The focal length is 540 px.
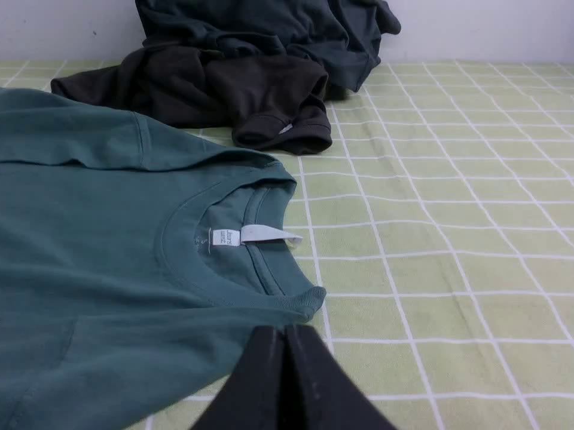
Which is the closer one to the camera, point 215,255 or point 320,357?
point 320,357

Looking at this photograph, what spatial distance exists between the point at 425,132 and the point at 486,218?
161mm

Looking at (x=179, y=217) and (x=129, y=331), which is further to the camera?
(x=179, y=217)

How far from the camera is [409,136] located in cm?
56.2

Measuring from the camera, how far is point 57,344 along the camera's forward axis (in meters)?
0.30

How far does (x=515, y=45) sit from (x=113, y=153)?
1.903 feet

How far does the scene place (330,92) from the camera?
636 millimetres

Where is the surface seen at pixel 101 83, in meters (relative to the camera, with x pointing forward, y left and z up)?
(0.582, 0.199, 0.142)

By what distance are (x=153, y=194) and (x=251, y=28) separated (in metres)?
0.22

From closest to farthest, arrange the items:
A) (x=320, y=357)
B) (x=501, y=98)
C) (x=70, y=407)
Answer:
1. (x=320, y=357)
2. (x=70, y=407)
3. (x=501, y=98)

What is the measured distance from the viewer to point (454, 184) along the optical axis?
0.48 metres

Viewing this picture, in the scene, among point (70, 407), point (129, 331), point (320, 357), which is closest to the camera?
point (320, 357)

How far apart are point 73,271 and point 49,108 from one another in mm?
218

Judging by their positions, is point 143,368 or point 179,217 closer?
point 143,368

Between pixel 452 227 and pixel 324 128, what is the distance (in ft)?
0.53

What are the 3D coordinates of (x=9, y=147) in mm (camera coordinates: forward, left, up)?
(485, 250, 61)

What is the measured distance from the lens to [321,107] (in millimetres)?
548

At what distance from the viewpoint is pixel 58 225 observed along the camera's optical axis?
401 mm

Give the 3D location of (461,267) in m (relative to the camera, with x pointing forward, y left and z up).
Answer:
(0.381, -0.121, -0.037)

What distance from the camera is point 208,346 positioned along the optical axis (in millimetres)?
306

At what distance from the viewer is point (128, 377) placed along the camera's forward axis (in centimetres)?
28.3

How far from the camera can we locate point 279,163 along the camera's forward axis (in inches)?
18.99

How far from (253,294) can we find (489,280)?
16.0cm
